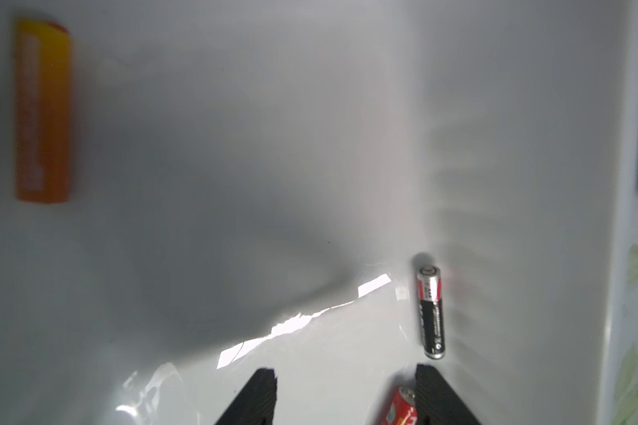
In the photo, the black-and-red battery located at (431, 309) is found to the right of the gripper.
In the gripper's forward direction, the gap from the tips to the black-and-red battery located at (431, 309) measures 3.1 cm.
Measured left/right from the fingertips, the orange battery located at (42, 109) sits 8.1 cm left.
Lining the jaws up with the red battery located at (399, 415) requires a translation of 2.6 cm right and 5.3 cm down.
The forward offset of the red battery located at (399, 415) from the gripper's fingertips along the tool axis is 1.5 cm.
